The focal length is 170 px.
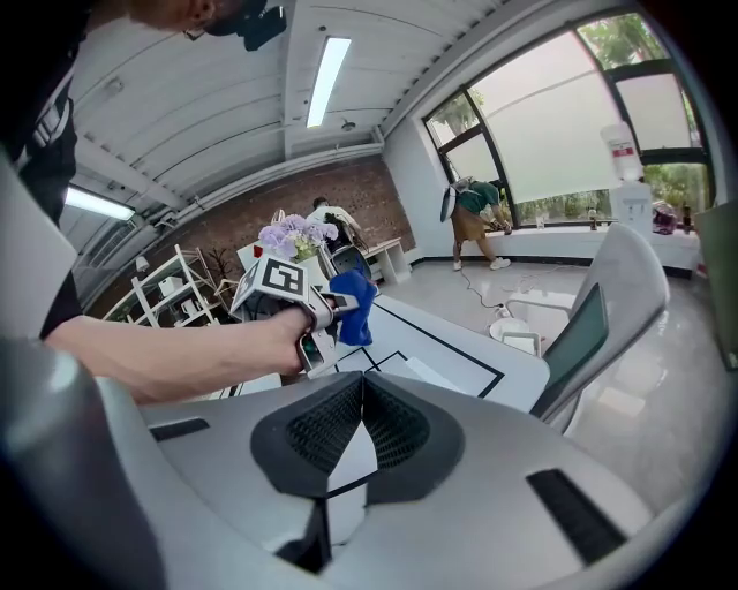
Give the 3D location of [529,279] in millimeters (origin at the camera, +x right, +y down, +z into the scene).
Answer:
(1791, -110, 1504)

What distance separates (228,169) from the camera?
2.003m

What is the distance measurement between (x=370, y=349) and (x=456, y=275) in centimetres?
242.2

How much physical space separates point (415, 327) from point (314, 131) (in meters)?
3.309

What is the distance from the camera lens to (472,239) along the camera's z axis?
6.722 feet

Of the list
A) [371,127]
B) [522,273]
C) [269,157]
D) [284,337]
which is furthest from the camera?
[371,127]

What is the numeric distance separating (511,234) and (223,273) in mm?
4048

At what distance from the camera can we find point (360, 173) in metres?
3.051

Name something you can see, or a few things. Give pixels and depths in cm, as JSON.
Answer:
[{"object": "cloth", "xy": [358, 324], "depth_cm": 32.2}]

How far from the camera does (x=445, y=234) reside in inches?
111.90

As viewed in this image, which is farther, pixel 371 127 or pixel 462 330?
pixel 371 127

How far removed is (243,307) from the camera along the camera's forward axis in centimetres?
18.8

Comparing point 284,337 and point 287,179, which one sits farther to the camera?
point 287,179

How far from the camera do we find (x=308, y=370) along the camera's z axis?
19.6 centimetres

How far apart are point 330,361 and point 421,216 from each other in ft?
11.391

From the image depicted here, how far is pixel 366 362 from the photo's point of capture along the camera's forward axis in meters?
0.302

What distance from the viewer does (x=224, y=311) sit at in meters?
2.415

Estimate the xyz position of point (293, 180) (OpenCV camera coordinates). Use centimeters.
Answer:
(-128.9, -192.7, 265.4)
